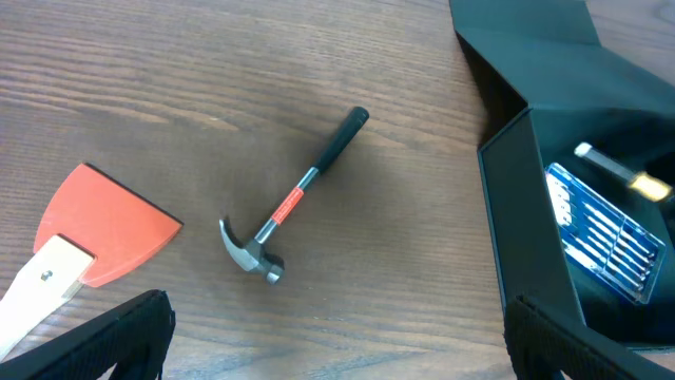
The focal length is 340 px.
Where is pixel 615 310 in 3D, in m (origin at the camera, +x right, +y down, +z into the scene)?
(0.248, 0.109, 0.306)

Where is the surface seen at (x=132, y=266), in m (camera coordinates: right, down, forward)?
(-0.156, 0.057, 0.255)

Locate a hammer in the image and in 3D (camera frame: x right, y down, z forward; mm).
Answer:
(297, 193), at (-36, 3, 289)

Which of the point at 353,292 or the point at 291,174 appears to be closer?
the point at 353,292

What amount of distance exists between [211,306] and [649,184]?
0.34 meters

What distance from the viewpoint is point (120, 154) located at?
290mm

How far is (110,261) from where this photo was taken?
250 millimetres

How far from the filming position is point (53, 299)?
234 mm

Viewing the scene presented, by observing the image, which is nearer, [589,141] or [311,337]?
[311,337]

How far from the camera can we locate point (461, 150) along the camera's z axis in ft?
1.13

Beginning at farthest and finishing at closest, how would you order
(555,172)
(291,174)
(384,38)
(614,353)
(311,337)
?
1. (384,38)
2. (555,172)
3. (291,174)
4. (311,337)
5. (614,353)

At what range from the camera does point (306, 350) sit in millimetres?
259

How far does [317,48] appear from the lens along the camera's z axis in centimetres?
36.4

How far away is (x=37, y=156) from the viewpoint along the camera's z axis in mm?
279

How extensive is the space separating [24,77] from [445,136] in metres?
0.39

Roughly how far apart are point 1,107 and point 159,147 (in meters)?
0.14

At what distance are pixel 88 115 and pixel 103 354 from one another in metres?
0.30

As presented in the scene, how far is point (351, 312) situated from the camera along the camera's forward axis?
0.897 feet
